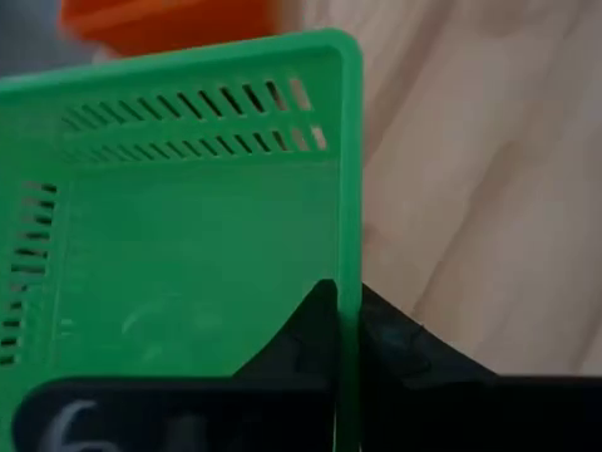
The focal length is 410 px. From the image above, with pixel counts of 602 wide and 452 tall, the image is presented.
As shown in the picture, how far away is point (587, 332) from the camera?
34.3 cm

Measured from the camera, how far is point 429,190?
406 millimetres

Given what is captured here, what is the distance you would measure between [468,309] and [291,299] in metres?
0.267

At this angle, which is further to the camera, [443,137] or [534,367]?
[443,137]

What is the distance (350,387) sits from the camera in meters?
0.086

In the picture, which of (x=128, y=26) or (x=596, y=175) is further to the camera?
(x=596, y=175)

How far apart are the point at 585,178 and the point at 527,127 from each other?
0.071m

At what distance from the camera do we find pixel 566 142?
0.384 m

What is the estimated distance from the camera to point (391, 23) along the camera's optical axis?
0.462 m

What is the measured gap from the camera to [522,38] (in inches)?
16.51

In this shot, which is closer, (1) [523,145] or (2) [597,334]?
(2) [597,334]

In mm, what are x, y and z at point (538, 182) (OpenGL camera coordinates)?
(226, 41, -381)

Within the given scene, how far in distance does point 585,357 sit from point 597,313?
0.039m

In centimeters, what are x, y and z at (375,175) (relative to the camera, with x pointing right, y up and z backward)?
(7.8, 5.3, -42.4)

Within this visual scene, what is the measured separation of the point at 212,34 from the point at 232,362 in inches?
9.35

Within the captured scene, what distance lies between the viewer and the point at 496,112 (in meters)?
0.408

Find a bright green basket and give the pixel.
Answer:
[151, 250]

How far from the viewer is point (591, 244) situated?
0.358 meters
